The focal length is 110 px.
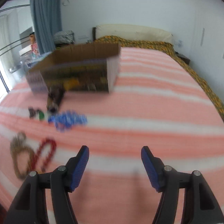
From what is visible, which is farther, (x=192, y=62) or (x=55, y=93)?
(x=192, y=62)

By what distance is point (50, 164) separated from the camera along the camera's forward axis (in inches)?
5.34

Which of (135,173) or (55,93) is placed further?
(55,93)

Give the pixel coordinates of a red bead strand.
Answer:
[46,153]

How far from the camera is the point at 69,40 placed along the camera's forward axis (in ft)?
6.07

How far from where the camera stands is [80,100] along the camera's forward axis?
0.24 metres

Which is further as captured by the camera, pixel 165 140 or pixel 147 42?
pixel 147 42

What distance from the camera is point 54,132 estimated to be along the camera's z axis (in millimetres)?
182

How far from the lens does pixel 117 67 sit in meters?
0.25

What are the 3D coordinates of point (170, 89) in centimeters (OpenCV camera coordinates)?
(16.5, -6.6, 26.2)

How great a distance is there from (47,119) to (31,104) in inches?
4.45

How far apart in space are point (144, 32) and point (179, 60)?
0.96 metres

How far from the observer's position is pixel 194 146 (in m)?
0.14

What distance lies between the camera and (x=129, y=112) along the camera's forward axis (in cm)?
21.0

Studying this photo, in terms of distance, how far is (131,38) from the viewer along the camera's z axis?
5.798 feet

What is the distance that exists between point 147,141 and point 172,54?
2136mm

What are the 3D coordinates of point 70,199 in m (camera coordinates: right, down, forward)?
(-0.058, 0.119, 0.099)

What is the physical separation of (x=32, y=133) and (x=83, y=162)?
0.17m
